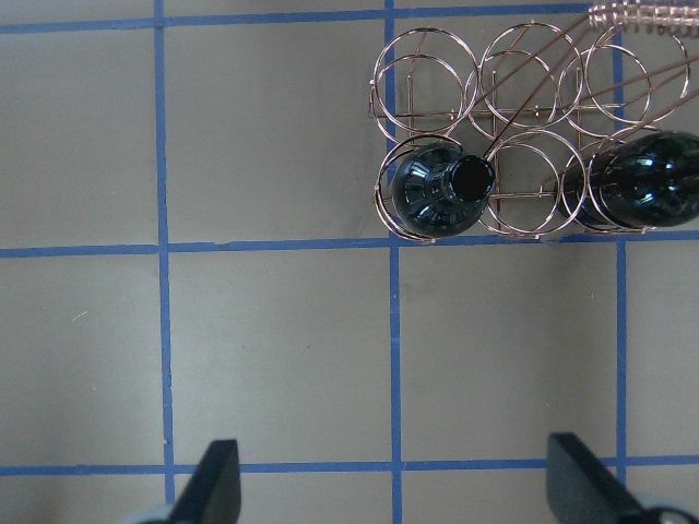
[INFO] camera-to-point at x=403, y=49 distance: 53 centimeters.
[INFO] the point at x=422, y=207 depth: 36 centimeters.
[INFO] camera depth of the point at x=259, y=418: 54 centimeters.
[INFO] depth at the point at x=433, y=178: 35 centimeters.
